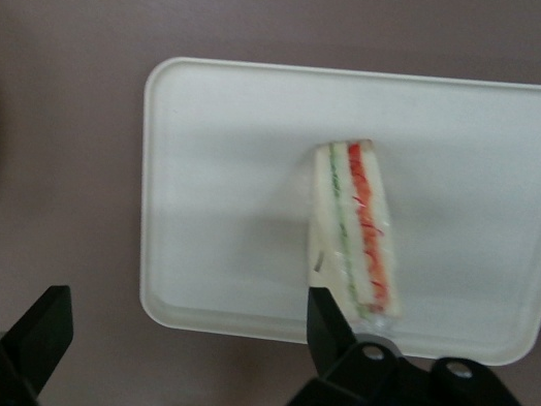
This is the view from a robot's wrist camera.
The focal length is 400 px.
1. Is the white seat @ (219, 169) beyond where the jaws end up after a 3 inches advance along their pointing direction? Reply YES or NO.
not visible
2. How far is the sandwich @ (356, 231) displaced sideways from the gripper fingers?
4.5 inches right
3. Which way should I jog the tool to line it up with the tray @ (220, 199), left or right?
right
